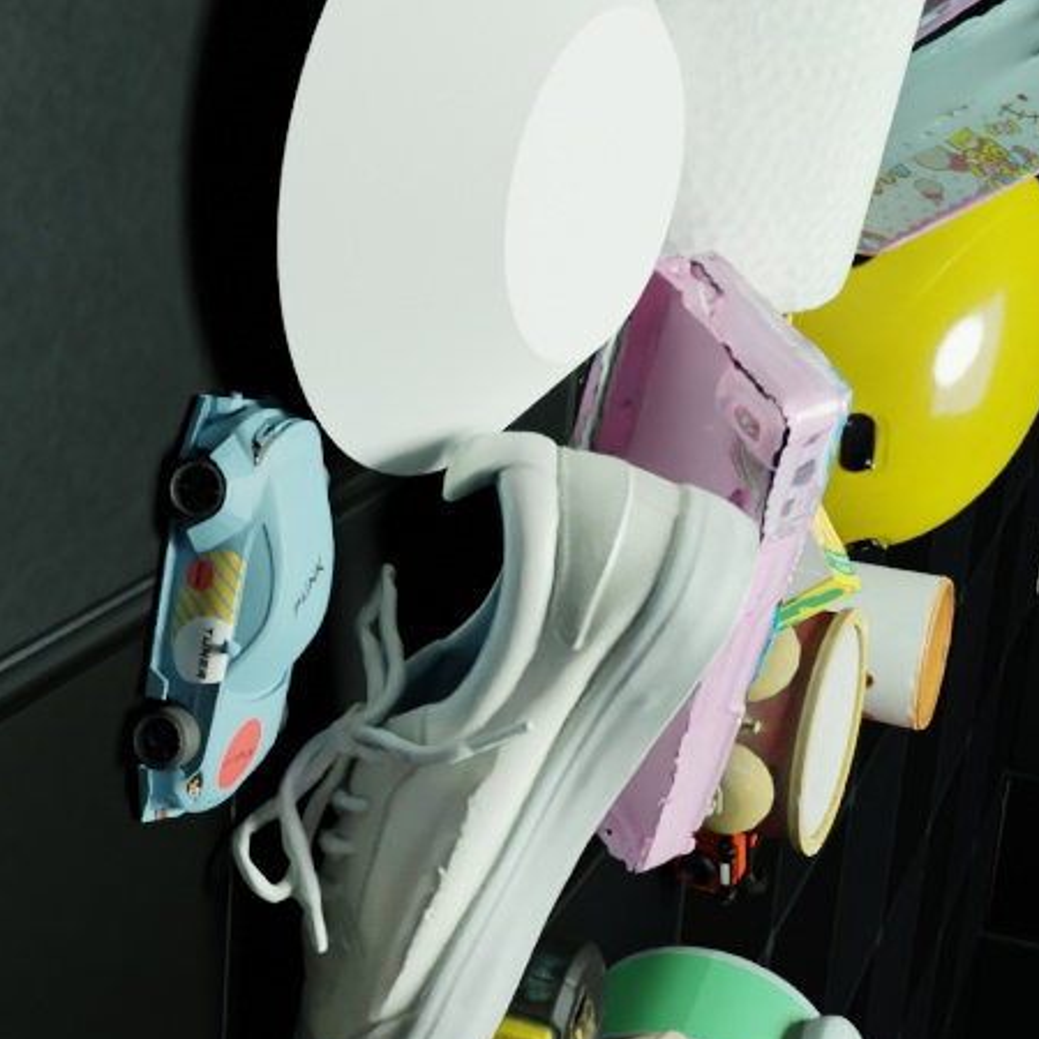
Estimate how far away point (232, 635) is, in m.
0.514
